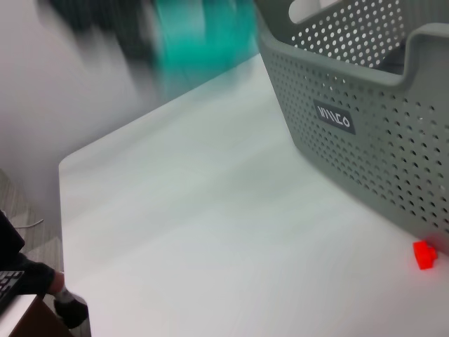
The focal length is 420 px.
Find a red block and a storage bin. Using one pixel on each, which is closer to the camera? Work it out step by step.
Red block: at (424, 255), depth ≈ 33.1 cm
Storage bin: at (365, 92), depth ≈ 29.6 cm
Comparison: 29.6 < 33.1
Closer to the camera: storage bin
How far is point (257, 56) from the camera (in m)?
0.85
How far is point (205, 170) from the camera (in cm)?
57.8
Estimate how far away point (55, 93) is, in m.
0.79
